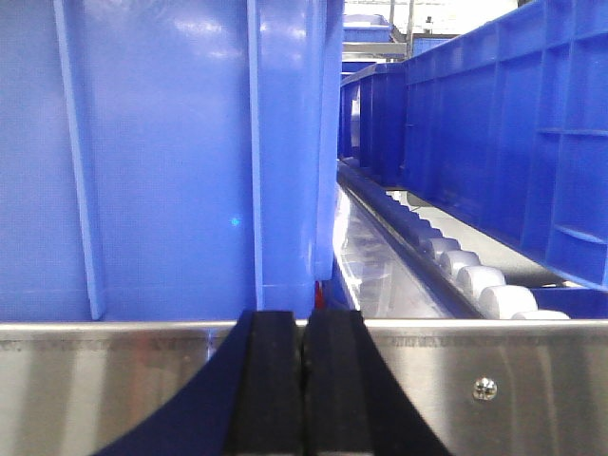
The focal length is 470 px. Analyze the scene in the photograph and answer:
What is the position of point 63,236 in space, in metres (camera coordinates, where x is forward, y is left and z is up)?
(0.204, 0.098, -0.012)

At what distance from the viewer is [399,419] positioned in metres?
0.073

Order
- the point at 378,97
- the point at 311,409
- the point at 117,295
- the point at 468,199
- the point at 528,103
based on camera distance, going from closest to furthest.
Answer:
the point at 311,409 < the point at 117,295 < the point at 528,103 < the point at 468,199 < the point at 378,97

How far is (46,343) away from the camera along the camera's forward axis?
19.5 centimetres

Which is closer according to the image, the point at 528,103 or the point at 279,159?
the point at 279,159

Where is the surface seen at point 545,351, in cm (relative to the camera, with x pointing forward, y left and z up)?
(19.6, -10.6, -6.0)

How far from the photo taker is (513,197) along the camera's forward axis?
1.071ft

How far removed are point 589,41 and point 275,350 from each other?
249 millimetres

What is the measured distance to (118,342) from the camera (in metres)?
0.194

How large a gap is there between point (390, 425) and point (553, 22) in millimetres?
283

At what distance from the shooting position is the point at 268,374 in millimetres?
86

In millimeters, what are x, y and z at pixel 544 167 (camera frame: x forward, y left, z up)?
(288, -156, 25)

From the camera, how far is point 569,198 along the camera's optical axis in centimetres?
26.4

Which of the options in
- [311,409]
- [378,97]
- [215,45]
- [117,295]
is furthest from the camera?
[378,97]

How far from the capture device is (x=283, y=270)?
8.62 inches

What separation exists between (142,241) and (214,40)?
0.091 m

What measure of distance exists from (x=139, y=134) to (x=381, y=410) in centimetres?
15.3

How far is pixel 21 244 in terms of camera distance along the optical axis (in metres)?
0.205

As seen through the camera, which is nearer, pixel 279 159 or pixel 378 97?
pixel 279 159

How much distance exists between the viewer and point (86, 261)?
203 mm

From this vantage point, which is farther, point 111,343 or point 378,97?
point 378,97

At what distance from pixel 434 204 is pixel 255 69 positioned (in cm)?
36.2

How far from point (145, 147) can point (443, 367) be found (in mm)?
153
